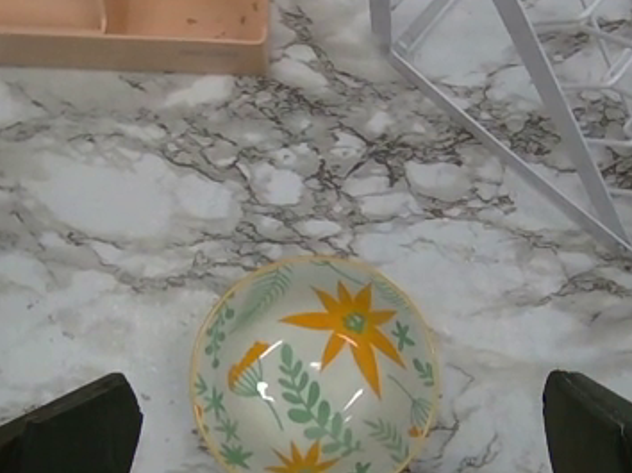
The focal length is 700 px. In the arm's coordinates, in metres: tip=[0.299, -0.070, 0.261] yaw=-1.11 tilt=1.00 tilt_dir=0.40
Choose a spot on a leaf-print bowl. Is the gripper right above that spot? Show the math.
Leaf-print bowl: pixel (316, 381)
Where the gripper would land: (314, 388)
Error right in the image ≈ 0.001 m
Error up in the image ≈ 0.004 m
Image right, in the arm's axes = (cos(yaw), sin(yaw)) = (cos(-1.11), sin(-1.11)) = (0.445, -0.896)
Image up, in the arm's axes = (-sin(yaw), cos(yaw)) = (0.896, 0.445)
Move = error right * image right + error up * image up = 0.001 * (0.445, -0.896) + 0.004 * (0.896, 0.445) = (0.004, 0.001) m
Target = tip + move = (0.299, -0.070) + (0.004, 0.001) = (0.303, -0.069) m
Distance to move = sqrt(0.004^2 + 0.001^2) = 0.004 m
Lined up (within 0.02 m)? 0.004 < 0.02, so yes
